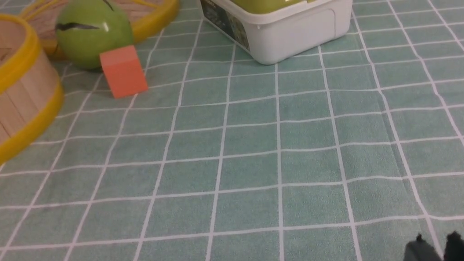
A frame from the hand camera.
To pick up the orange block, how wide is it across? Approx. 3.5 cm
